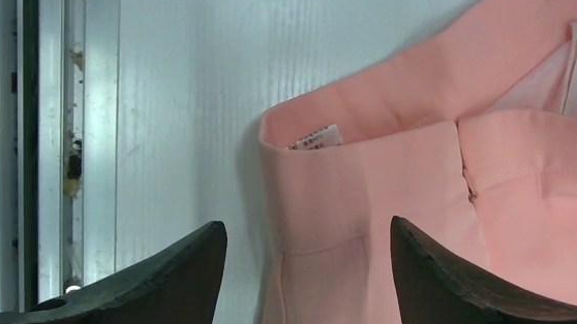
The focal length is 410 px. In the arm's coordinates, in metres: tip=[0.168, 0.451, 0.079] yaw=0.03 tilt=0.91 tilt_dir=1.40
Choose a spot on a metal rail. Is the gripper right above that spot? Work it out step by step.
Metal rail: at (51, 133)
Where the gripper would land: (291, 221)
Error right in the picture ≈ -0.101 m
Error up in the picture ≈ 0.040 m
Picture right, in the arm's axes = (cos(yaw), sin(yaw)) = (cos(0.03), sin(0.03)) = (1.000, 0.030)
Picture up, in the arm's axes = (-sin(yaw), cos(yaw)) = (-0.030, 1.000)
Move = error right · picture right + error up · picture up = -0.101 · (1.000, 0.030) + 0.040 · (-0.030, 1.000) = (-0.102, 0.037) m
New position = tip + move = (0.168, 0.451) + (-0.102, 0.037) = (0.066, 0.488) m
Distance to move = √((-0.102)² + 0.037²) = 0.109 m
Lined up (within 0.02 m)? 0.109 ≥ 0.02, so no
